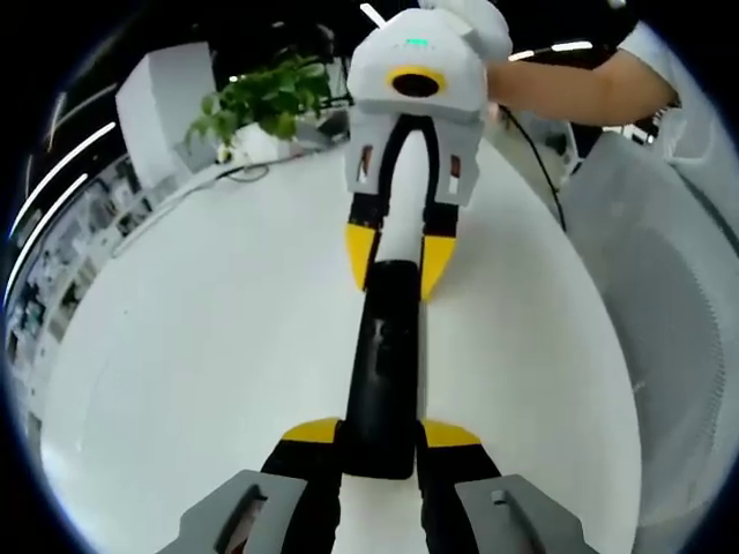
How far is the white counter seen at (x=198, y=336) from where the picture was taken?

Estimated at 182 mm.

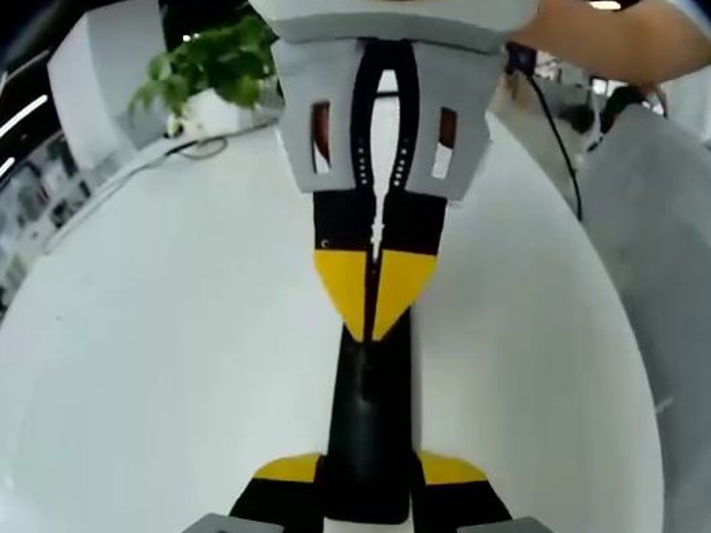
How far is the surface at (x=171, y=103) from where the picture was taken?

Estimated at 453 mm.

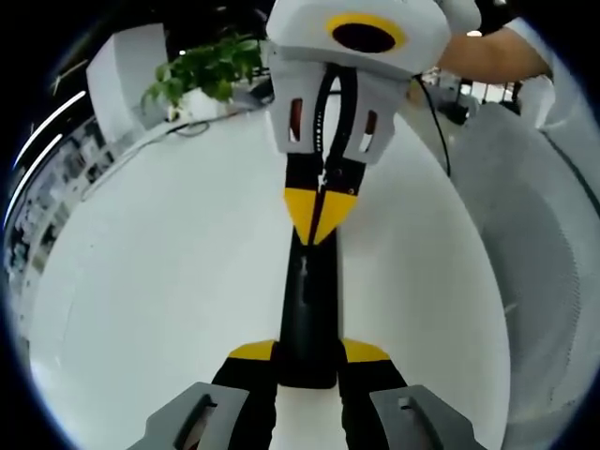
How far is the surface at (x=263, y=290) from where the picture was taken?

Estimated at 149 mm.

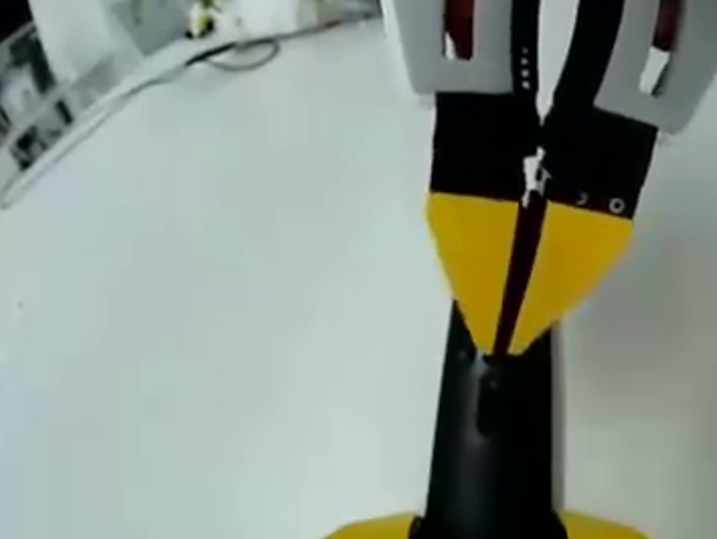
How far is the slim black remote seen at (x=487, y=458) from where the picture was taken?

Estimated at 120 mm.

